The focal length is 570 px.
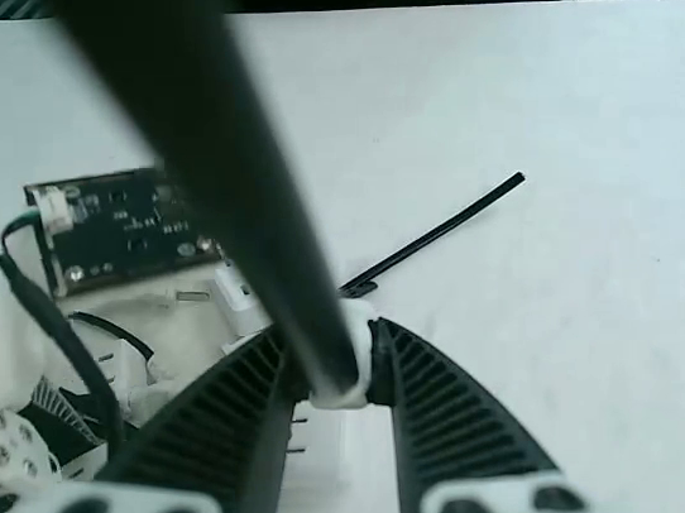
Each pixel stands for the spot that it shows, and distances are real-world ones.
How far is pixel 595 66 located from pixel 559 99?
0.04 meters

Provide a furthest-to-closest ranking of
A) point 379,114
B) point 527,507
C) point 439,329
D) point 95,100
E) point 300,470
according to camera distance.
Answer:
point 95,100 > point 379,114 > point 439,329 > point 300,470 > point 527,507

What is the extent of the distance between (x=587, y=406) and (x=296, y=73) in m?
0.26

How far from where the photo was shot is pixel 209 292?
0.28 m

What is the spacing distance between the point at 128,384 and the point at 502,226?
0.18m

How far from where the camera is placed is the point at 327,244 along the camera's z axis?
0.942 ft

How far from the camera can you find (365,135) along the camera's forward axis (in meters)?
0.33

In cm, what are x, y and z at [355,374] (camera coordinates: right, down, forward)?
(0.3, 2.5, 12.0)

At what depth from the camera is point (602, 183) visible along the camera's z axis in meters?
0.28

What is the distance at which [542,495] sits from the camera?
0.248 ft

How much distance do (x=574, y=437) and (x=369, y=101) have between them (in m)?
0.22

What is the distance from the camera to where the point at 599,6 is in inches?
14.12

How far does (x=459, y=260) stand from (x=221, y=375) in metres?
0.18

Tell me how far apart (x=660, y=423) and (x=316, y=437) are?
0.13 metres

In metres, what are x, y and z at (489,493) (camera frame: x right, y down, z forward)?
(0.020, 0.032, 0.076)

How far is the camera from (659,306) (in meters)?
0.24

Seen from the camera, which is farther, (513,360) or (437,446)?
(513,360)

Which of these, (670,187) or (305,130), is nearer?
(670,187)

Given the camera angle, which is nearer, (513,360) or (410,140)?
(513,360)

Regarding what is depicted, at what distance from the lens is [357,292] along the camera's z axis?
26.6 centimetres

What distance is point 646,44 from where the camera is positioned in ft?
1.09

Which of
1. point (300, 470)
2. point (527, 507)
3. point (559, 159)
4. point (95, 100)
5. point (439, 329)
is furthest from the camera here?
point (95, 100)

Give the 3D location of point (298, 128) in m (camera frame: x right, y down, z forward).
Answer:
(-0.026, -0.077, 0.341)
